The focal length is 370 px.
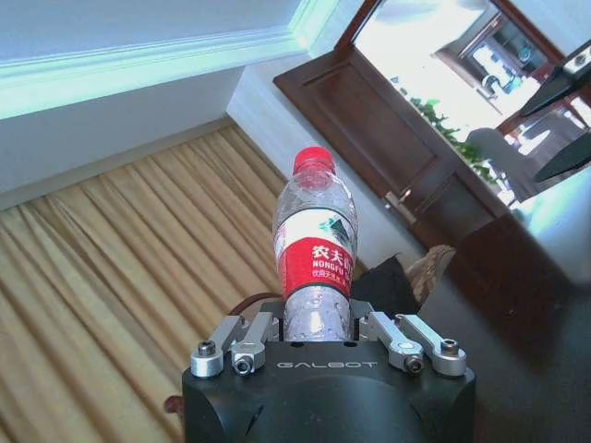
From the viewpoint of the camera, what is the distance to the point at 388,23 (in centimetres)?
257.4

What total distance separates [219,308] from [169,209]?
78.7 centimetres

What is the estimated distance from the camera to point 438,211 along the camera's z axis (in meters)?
2.32

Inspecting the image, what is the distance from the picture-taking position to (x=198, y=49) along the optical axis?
222.7 centimetres

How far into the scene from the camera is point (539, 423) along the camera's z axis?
31.5 cm

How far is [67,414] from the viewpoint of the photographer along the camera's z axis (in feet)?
5.69

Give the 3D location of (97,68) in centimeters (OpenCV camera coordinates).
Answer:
(-97.8, -77.2, 177.0)

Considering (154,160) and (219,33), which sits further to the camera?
(154,160)

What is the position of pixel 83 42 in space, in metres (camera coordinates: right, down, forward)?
(-1.005, -0.863, 1.699)

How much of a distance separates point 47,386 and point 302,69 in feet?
7.51

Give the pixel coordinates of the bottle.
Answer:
(314, 250)

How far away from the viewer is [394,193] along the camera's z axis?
225.0cm

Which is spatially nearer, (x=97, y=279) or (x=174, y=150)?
(x=97, y=279)

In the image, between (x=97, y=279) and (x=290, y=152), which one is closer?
(x=97, y=279)

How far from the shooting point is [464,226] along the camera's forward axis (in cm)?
235.1

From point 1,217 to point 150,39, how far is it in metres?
1.29

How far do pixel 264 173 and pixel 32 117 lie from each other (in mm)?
1822

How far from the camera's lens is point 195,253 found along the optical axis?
2.50m
